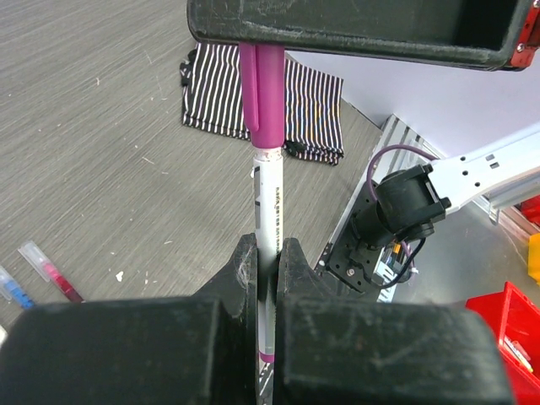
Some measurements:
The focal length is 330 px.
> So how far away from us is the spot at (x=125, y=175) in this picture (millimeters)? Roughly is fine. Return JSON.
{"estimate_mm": 408}
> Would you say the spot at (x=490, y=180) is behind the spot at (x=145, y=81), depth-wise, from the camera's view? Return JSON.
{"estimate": false}
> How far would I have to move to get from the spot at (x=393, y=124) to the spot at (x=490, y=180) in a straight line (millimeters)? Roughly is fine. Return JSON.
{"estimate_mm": 350}
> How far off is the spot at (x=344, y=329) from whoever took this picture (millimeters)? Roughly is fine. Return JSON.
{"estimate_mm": 33}
